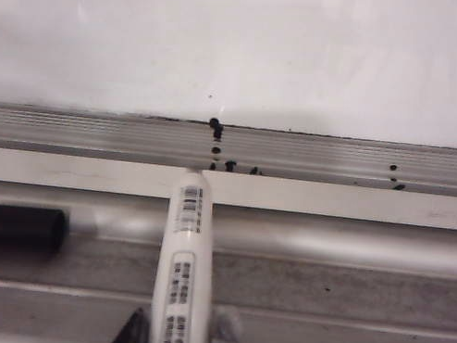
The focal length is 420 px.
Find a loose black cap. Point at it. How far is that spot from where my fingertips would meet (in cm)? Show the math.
Where the fingertips would meet: pixel (176, 325), depth ≈ 9.6 cm
Loose black cap: pixel (11, 227), depth ≈ 14.0 cm
Ahead = object depth − fingertip depth = 14.0 − 9.6 = 4.4 cm
Right of the fingertips ≈ -5.9 cm
Down from the fingertips ≈ -1.5 cm
Distance = √(ahead² + right² + down²) = √(4.4² + (-5.9)² + (-1.5)²) = 7.5 cm
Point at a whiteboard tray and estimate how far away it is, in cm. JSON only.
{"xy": [358, 257], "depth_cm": 15.1}
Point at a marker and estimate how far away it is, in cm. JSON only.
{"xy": [183, 285], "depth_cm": 10.8}
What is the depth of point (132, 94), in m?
0.14
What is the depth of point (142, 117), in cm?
14.9
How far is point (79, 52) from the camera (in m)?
0.14
